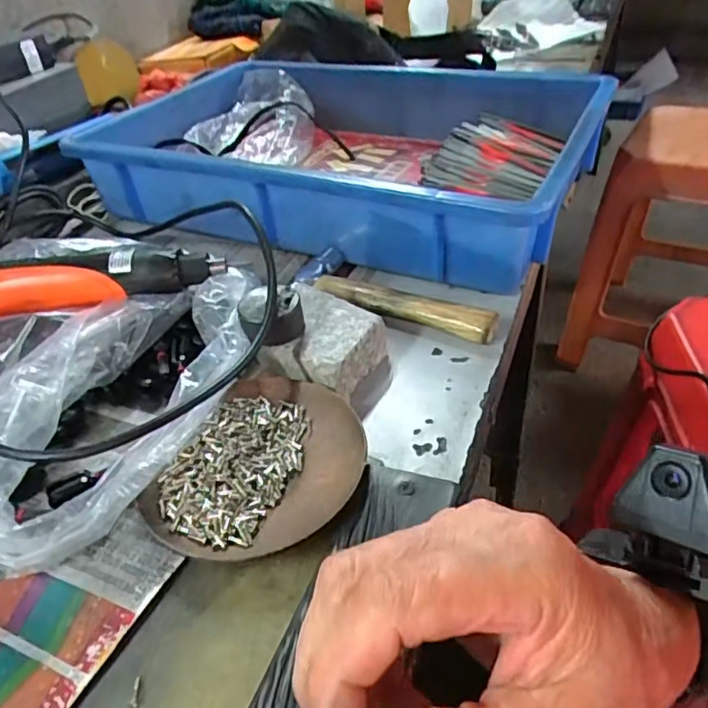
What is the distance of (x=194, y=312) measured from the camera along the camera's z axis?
374 millimetres

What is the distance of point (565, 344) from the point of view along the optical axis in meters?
1.313

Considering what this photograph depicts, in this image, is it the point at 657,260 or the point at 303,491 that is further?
the point at 657,260

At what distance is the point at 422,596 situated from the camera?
0.460 ft

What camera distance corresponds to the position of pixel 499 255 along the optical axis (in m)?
0.401

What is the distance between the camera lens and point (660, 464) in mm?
186

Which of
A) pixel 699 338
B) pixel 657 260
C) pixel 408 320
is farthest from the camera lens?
pixel 657 260

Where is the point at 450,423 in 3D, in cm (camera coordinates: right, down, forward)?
(5.4, 3.9, 33.3)

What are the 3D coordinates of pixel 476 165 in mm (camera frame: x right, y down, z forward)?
(109, -167, 521)

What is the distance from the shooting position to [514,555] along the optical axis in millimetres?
148

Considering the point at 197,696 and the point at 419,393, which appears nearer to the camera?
the point at 197,696

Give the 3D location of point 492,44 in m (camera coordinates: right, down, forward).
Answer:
(0.226, -0.504, 0.961)

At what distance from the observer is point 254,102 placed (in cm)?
68.6

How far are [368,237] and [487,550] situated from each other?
1.072 feet

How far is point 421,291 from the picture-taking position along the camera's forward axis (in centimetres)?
45.2

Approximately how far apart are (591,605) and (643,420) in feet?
1.914

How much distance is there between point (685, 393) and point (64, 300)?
1.716 feet

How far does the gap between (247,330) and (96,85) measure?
0.569 meters

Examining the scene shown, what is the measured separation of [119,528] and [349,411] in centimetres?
12.9

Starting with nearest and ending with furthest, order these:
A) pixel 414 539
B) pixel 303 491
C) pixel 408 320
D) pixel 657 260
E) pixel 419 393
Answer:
pixel 414 539, pixel 303 491, pixel 419 393, pixel 408 320, pixel 657 260

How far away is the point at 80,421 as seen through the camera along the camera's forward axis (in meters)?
0.348

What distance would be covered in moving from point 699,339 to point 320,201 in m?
0.406

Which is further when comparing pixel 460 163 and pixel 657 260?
pixel 657 260
